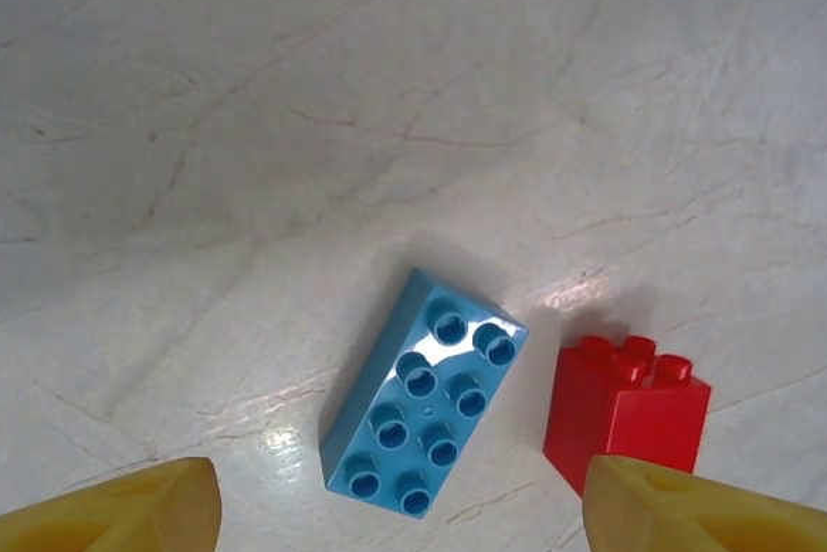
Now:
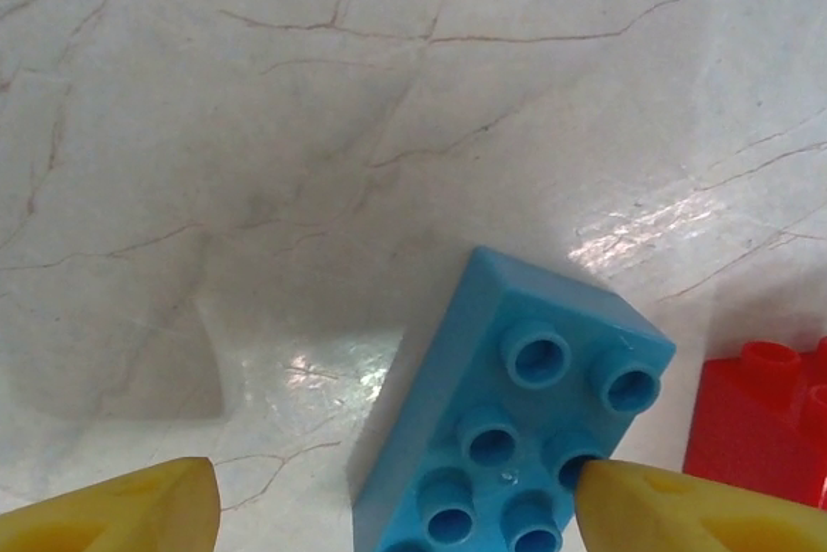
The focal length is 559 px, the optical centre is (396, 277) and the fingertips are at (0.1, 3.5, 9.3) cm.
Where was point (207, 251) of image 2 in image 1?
[257, 250]
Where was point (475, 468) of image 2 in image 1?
[409, 400]
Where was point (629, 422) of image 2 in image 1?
[503, 374]
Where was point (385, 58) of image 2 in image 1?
[380, 145]
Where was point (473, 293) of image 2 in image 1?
[414, 289]
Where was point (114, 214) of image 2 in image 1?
[203, 221]
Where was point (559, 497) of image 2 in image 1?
[460, 422]
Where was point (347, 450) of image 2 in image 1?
[326, 395]
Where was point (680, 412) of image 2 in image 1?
[542, 382]
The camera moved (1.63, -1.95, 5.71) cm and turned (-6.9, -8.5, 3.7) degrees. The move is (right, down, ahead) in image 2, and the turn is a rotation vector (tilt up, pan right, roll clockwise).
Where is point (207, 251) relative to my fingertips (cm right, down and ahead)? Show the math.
In image 1: (257, 250)
Lens distortion: small
Without the rotation = (257, 250) rotated by (6.9, 8.5, -3.7) degrees = (338, 190)
Disparity in x = 338 - 207 = 131 px
Pixels from centre = 338 - 396 = -58 px
Depth = (focal length · move right - pixels from centre · move ahead) / disparity = (559 · 1.63 - (-58) · 5.71) / 131 = (911.17 - (-331.18)) / 131 = 1242.35 / 131 = 9.5 cm
Right of the camera = (x - centre x) · depth / focal length = (207 - 396) · 9.5 / 559 = -3.2 cm
Down from the camera = (y - centre y) · depth / focal length = (251 - 277) · 9.5 / 559 = -0.4 cm
Offset = (right, down, depth) - fingertips = (-3.2, -0.4, 9.5) - (0.1, 3.5, 9.3) = (-3.3, -3.9, 0.2) cm
Would the fingertips close on that exact spot? no
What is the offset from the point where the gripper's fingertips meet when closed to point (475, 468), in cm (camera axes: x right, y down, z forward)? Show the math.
In image 1: (409, 400)
Lens distortion: small
Without the rotation = (409, 400) rotated by (6.9, 8.5, -3.7) degrees = (498, 328)
Disparity in y = 328 - 468 = -140 px
Pixels from centre = 328 - 277 = 51 px
Depth = (focal length · move down - pixels from centre · move ahead) / disparity = (559 · (-1.95) - 51 · 5.71) / (-140) = (-1090.05 - 291.21) / (-140) = -1381.26 / (-140) = 9.9 cm
Right of the camera = (x - centre x) · depth / focal length = (475 - 396) · 9.9 / 559 = 1.4 cm
Down from the camera = (y - centre y) · depth / focal length = (468 - 277) · 9.9 / 559 = 3.4 cm
Offset = (right, down, depth) - fingertips = (1.4, 3.4, 9.9) - (0.1, 3.5, 9.3) = (1.3, -0.1, 0.6) cm
Would the fingertips close on that exact spot? maybe
